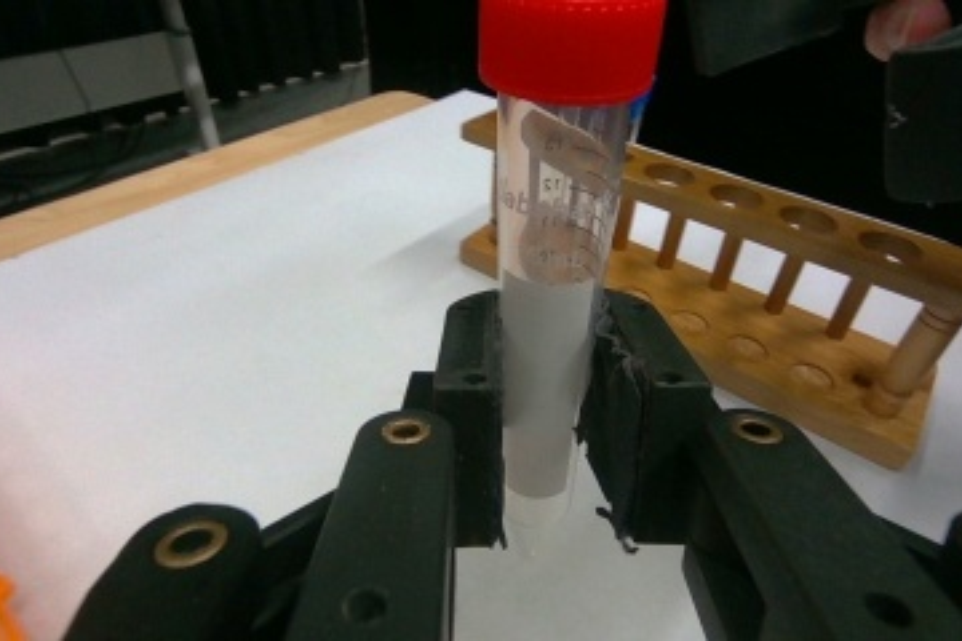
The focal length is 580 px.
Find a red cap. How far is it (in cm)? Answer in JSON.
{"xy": [567, 49], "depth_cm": 5.6}
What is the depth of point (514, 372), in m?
0.088
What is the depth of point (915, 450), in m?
0.234
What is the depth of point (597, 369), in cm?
8.7
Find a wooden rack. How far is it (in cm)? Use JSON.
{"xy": [843, 380], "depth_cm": 26.2}
